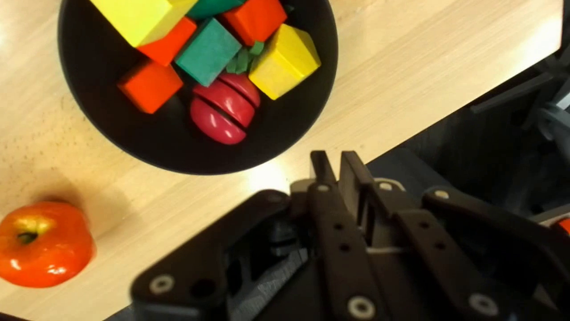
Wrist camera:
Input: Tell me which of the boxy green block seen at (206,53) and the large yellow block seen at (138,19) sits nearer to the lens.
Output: large yellow block
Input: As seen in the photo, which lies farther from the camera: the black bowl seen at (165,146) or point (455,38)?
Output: point (455,38)
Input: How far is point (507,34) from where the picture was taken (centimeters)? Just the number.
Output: 32.3
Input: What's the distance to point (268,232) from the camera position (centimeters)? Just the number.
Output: 11.3
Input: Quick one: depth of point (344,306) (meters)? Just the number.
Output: 0.067
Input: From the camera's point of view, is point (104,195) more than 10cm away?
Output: yes
